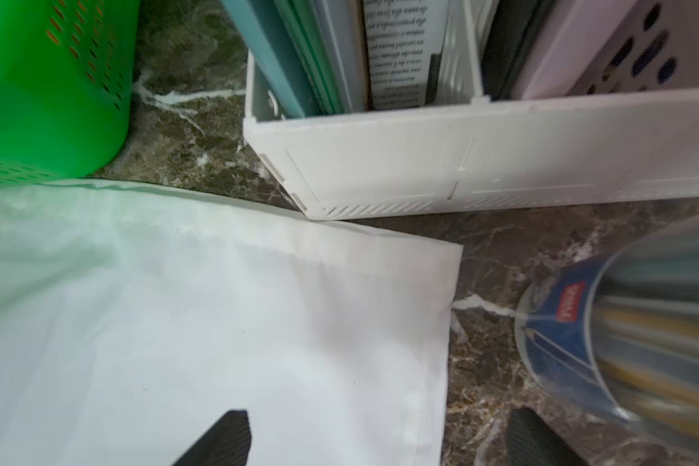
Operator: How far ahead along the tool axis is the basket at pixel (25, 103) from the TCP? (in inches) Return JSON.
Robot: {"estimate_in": 3.9}
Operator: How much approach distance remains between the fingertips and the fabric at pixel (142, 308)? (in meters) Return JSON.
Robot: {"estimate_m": 0.088}
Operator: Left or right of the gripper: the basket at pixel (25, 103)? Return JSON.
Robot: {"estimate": "left"}
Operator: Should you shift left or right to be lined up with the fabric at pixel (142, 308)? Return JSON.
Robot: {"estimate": "left"}
